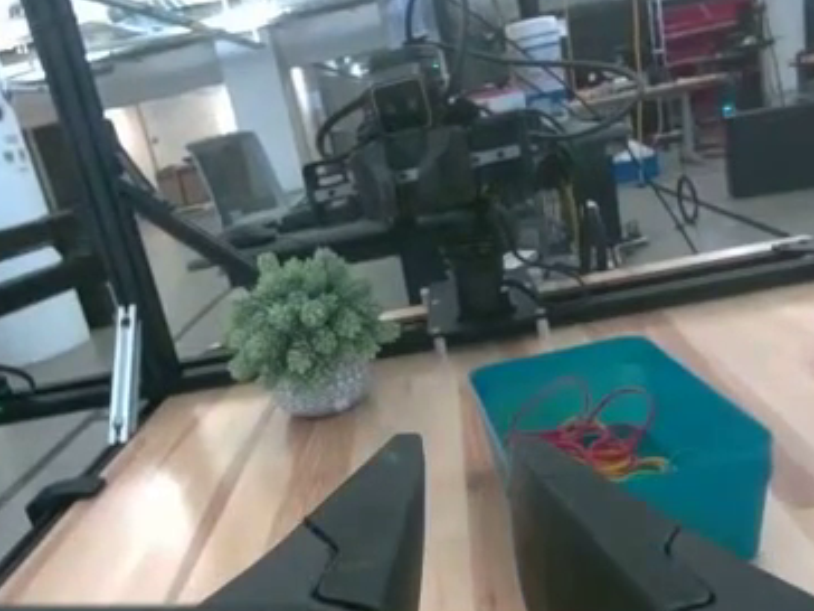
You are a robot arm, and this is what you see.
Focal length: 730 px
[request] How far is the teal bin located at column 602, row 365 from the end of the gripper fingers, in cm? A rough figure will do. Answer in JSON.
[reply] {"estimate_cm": 41}
